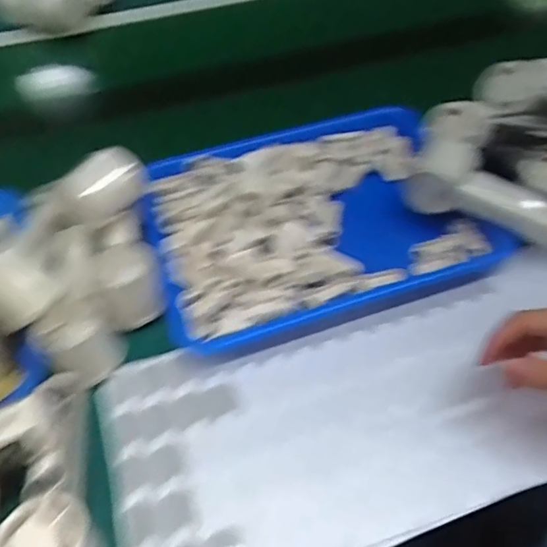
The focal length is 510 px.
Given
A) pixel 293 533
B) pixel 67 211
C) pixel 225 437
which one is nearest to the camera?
pixel 293 533

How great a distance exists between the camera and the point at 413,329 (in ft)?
1.528

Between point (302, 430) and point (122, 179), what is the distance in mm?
277

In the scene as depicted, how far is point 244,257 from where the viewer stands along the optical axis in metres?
0.497

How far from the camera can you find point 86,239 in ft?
1.562

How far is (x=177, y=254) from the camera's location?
0.500 metres

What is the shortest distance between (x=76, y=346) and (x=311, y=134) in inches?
13.90

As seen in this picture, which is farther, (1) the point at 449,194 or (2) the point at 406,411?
(1) the point at 449,194

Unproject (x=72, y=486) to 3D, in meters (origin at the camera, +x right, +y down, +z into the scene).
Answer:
(-0.140, 0.148, 0.353)

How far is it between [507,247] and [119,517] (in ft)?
1.389

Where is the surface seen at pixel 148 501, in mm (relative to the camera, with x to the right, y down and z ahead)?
(-93, 171, 379)

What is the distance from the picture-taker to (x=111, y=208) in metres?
0.480

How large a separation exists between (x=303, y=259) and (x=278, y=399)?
140mm

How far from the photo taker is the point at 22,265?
0.416 m

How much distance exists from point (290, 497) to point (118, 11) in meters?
0.804

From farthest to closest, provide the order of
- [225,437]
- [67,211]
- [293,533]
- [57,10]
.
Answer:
[57,10], [67,211], [225,437], [293,533]

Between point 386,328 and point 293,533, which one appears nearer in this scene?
point 293,533

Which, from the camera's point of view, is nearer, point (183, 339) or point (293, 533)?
point (293, 533)

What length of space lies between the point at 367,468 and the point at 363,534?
0.155 feet

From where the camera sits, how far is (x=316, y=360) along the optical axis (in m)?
0.449

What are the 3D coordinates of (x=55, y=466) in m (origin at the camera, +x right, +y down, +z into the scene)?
(-0.153, 0.135, 0.354)

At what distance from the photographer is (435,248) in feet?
1.678

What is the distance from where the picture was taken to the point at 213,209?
52.4 cm
